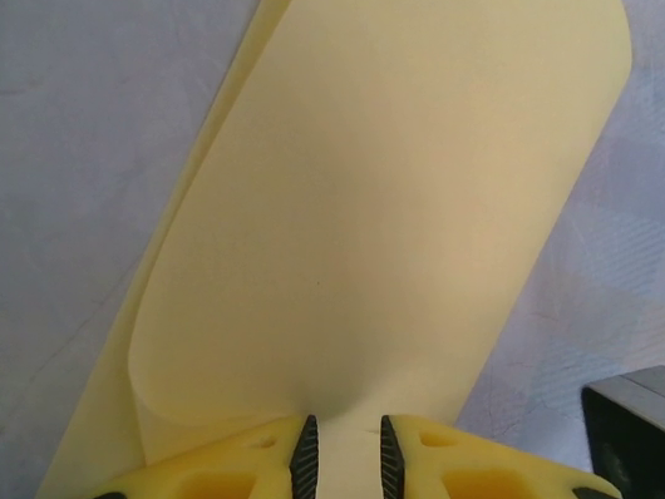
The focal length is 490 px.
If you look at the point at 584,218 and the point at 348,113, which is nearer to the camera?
the point at 348,113

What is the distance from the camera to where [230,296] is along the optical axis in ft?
0.235

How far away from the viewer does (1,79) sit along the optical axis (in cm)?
4.7

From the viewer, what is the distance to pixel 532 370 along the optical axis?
16.7 cm

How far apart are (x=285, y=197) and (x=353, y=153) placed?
0.047 ft

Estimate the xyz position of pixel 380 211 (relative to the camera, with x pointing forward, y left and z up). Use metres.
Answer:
(0.088, -0.009, 0.007)

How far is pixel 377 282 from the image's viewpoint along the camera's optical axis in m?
0.093

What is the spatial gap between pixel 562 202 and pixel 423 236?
6.4 centimetres

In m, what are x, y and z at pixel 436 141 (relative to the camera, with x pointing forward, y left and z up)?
(0.093, -0.020, 0.021)

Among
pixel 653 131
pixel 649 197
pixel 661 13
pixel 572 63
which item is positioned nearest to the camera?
pixel 572 63

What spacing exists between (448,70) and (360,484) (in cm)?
8.9

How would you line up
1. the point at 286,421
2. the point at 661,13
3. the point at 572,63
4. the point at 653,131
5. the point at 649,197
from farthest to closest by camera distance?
the point at 649,197, the point at 653,131, the point at 661,13, the point at 572,63, the point at 286,421

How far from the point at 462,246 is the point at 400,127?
0.037 m

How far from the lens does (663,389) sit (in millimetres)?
112

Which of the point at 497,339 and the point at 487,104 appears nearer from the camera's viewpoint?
the point at 487,104

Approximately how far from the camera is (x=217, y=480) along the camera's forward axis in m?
0.069

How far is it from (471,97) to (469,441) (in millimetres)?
64

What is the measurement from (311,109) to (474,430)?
117mm

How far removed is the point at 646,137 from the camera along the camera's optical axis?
178 millimetres

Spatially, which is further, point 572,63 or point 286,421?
point 572,63

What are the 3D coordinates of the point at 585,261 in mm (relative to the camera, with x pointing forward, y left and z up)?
(171, -89, -4)

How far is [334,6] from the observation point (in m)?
0.069

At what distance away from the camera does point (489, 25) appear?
0.094 meters
